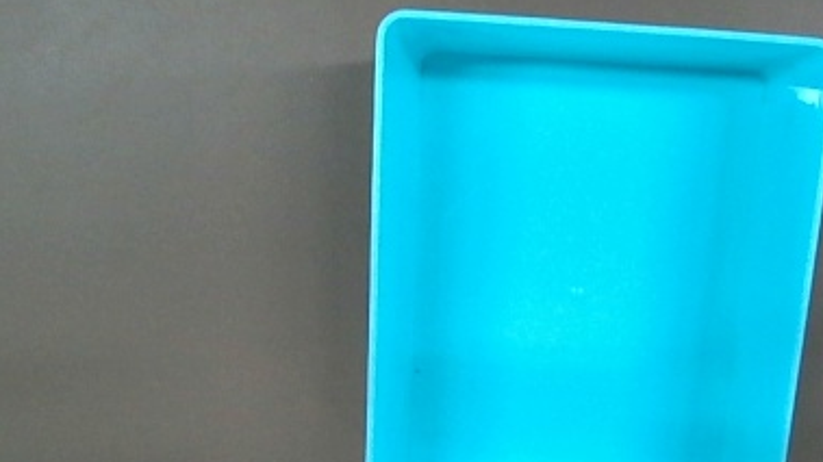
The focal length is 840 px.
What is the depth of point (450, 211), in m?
0.54
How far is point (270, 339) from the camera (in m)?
0.56
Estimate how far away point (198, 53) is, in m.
0.52
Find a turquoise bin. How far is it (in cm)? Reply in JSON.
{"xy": [596, 191], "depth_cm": 53.4}
